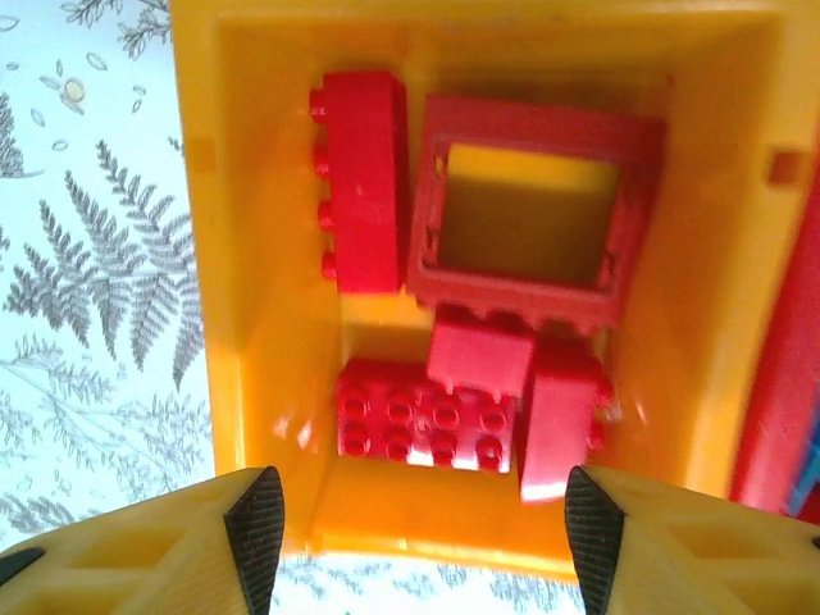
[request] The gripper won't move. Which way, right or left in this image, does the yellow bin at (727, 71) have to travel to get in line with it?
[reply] left
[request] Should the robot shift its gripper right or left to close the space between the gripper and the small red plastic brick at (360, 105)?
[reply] left
